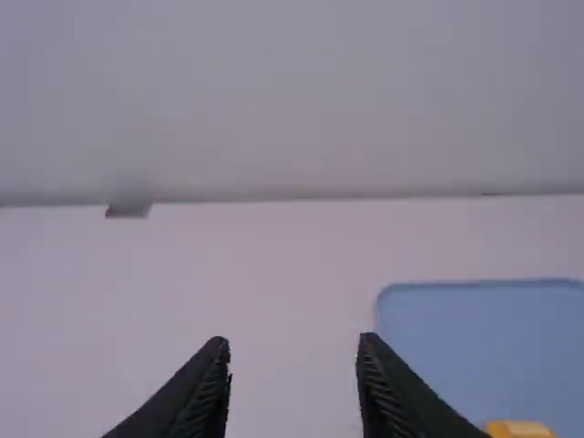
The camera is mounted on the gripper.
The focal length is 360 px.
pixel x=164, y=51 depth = 43.0 cm
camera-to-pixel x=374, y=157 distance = 53.8 cm
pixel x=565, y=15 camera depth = 41.2 cm
